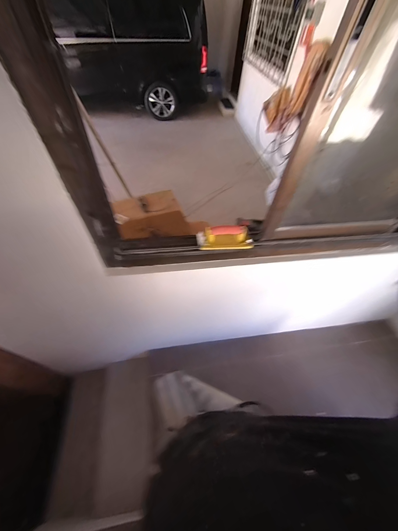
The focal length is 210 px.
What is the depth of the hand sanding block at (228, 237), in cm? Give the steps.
Endpoints: (196, 240), (251, 238)
Real size ~ 19.2 cm
Size in pixels = sqrt((251 - 196)**2 + (240 - 238)**2) = 55 px
Depth = focal length * real size / size in pixels = 210 * 19.2 / 55 = 73.3 cm
